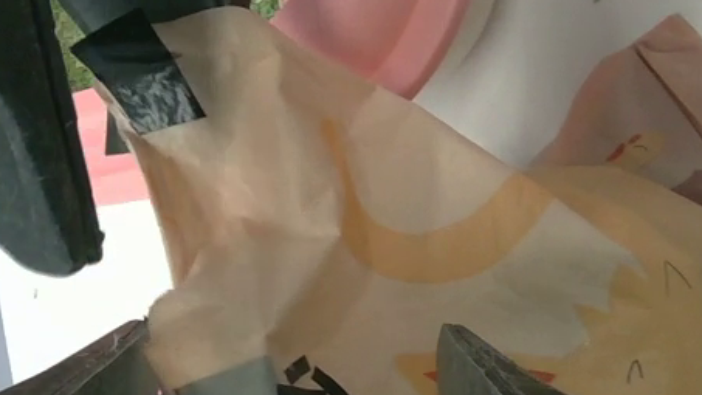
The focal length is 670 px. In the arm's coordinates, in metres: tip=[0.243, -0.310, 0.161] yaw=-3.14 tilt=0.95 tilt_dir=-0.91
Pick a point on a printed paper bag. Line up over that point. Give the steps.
Printed paper bag: at (358, 234)
Going straight down, the gripper lands at: (299, 333)
Offset right in the picture: about 0.007 m
Offset up in the picture: about 0.022 m
Picture right, in the arm's axes = (cos(yaw), sin(yaw)) = (cos(-3.14), sin(-3.14)) = (-1.000, -0.002)
Picture up, in the arm's axes = (-sin(yaw), cos(yaw)) = (0.002, -1.000)
Move = offset right * picture right + offset up * picture up = 0.007 * (-1.000, -0.002) + 0.022 * (0.002, -1.000) = (-0.007, -0.022) m
Goal = tip + move = (0.243, -0.310) + (-0.007, -0.022) = (0.236, -0.332) m
Length of the move = sqrt((-0.007)^2 + (-0.022)^2) = 0.023 m
Lined up before moving (within 0.02 m)? 0.023 >= 0.02, so no
